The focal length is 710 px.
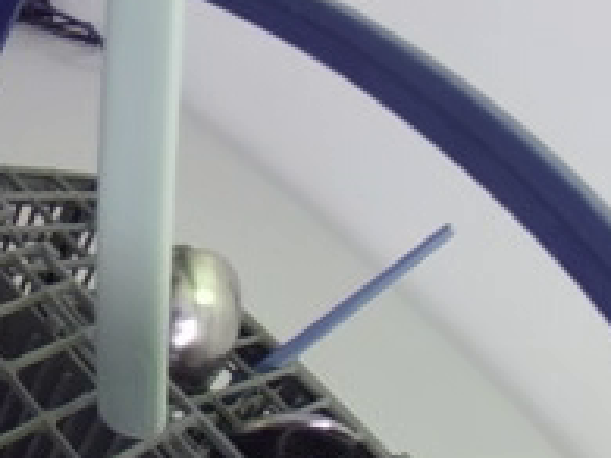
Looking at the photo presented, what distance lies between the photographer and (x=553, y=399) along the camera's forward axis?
612 mm

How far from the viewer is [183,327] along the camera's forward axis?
6.61 inches

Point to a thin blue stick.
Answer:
[361, 296]

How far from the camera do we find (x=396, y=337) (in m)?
0.59

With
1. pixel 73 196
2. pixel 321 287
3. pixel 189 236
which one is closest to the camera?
pixel 73 196

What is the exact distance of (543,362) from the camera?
62.0 cm

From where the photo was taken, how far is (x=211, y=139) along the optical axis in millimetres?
810

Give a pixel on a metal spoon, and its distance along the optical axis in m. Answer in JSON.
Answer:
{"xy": [205, 296], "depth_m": 0.172}

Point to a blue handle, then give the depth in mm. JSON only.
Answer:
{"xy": [549, 196], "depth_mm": 98}

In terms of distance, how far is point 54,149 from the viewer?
0.57 metres

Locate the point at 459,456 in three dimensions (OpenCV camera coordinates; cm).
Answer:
(11.5, 15.4, 48.1)

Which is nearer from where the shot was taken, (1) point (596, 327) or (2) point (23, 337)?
(2) point (23, 337)

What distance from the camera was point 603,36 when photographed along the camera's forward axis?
591 mm

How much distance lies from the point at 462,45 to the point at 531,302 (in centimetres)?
24.5

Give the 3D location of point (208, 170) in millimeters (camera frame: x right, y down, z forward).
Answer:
(-95, -58, 702)

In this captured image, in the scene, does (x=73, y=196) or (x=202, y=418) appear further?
(x=73, y=196)

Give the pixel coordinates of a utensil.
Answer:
[148, 111]

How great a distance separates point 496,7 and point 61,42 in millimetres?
550

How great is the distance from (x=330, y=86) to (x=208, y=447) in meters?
0.63

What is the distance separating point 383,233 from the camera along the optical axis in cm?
71.6

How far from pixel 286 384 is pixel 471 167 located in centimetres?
11.2
